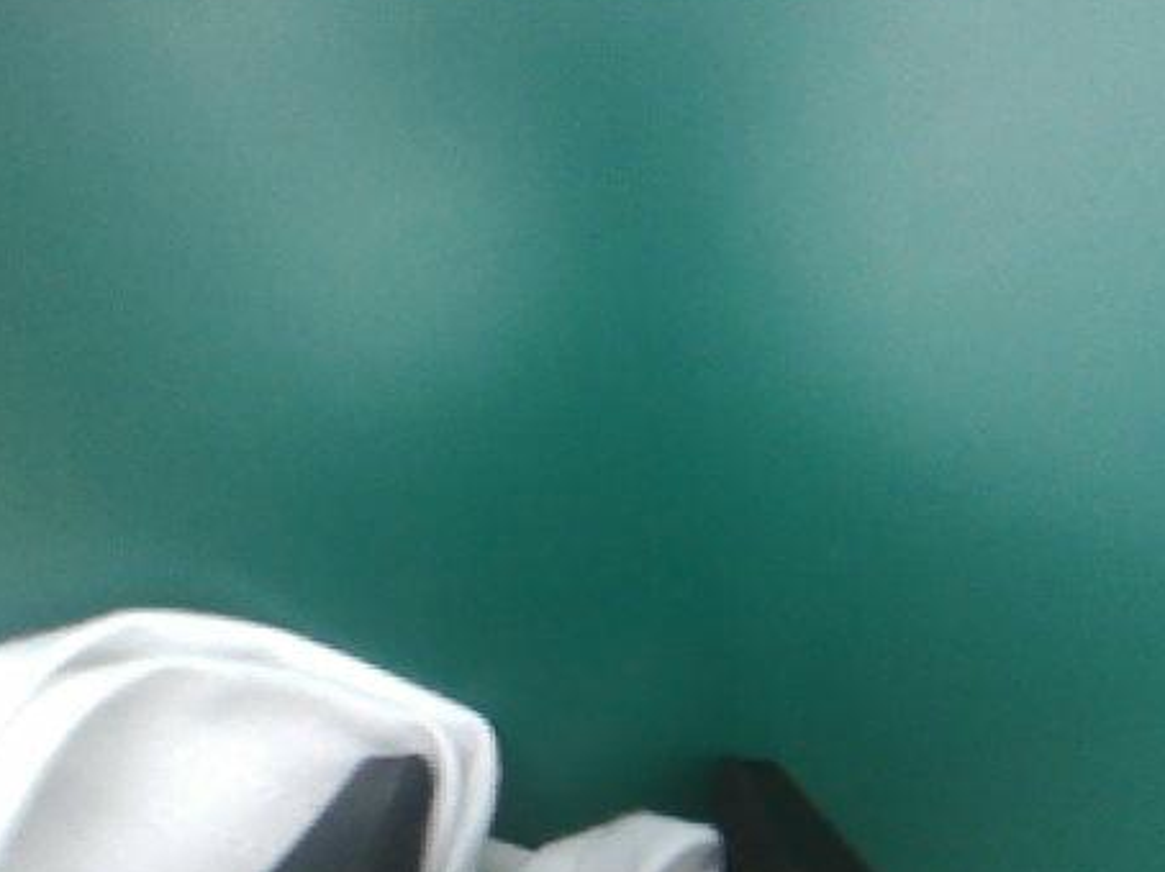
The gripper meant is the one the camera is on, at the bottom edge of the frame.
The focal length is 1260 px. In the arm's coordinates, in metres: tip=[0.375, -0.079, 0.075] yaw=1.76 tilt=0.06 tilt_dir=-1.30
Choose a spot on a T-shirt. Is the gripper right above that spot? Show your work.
T-shirt: pixel (73, 834)
Going straight down, the gripper lands at: (571, 851)
Gap right in the image: about -0.043 m
Gap up in the image: about 0.007 m
Image right, in the arm's axes = (cos(yaw), sin(yaw)) = (cos(1.76), sin(1.76)) = (-0.188, 0.982)
Image up, in the arm's axes = (-sin(yaw), cos(yaw)) = (-0.982, -0.188)
Move = gap right * image right + gap up * image up = -0.043 * (-0.188, 0.982) + 0.007 * (-0.982, -0.188) = (0.001, -0.044) m
New position = tip + move = (0.375, -0.079) + (0.001, -0.044) = (0.376, -0.123) m
Length of the move = sqrt(0.001^2 + (-0.044)^2) = 0.044 m
Lined up (within 0.02 m)? 0.044 >= 0.02, so no
